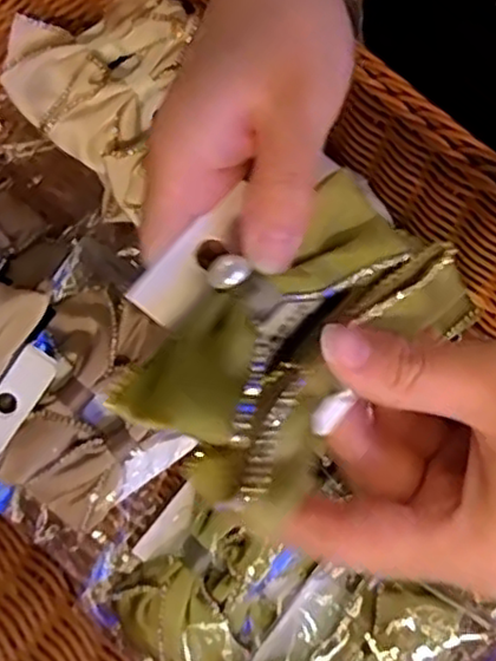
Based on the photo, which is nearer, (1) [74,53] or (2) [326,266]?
(2) [326,266]

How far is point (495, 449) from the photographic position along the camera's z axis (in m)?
0.184

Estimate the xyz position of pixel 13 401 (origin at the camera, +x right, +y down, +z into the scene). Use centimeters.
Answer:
(-9.8, 2.8, 32.6)

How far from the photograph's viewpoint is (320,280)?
0.202m

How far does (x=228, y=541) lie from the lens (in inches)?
12.45

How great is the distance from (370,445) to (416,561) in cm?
3.7

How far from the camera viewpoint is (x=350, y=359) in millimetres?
187

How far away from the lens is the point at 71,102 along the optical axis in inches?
12.73

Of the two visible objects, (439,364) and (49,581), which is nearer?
(439,364)

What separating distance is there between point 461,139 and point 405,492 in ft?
0.498

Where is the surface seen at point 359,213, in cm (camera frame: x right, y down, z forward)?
(3.3, -3.5, 21.1)

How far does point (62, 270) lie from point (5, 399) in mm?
59

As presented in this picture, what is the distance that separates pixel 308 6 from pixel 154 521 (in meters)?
0.224

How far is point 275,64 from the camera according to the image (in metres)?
0.199

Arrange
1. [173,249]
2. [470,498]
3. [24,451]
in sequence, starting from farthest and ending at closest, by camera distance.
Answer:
[24,451] → [173,249] → [470,498]

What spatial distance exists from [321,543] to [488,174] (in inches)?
6.51

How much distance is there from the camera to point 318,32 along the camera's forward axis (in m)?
0.203

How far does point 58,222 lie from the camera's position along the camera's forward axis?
1.147 ft

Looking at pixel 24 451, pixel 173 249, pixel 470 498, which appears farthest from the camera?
pixel 24 451

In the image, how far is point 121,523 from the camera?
33.1 cm

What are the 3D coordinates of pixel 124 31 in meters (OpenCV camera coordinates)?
(-0.057, -0.139, 0.328)

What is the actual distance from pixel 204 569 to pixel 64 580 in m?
0.067

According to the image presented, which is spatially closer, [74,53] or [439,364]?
[439,364]
